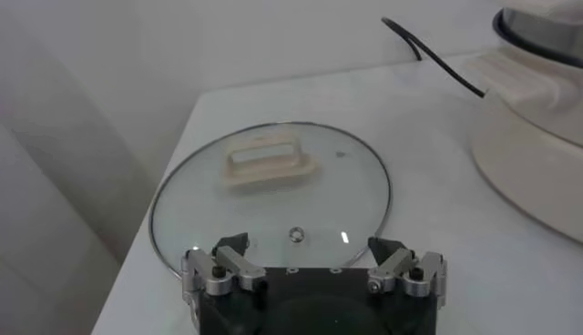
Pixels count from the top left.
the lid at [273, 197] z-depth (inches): 13.6
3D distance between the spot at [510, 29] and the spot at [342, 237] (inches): 9.6
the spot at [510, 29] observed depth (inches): 10.6
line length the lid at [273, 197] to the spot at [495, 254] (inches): 8.7
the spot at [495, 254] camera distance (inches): 10.4
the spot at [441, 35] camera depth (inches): 23.0
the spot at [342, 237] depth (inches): 11.5
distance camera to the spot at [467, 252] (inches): 10.6
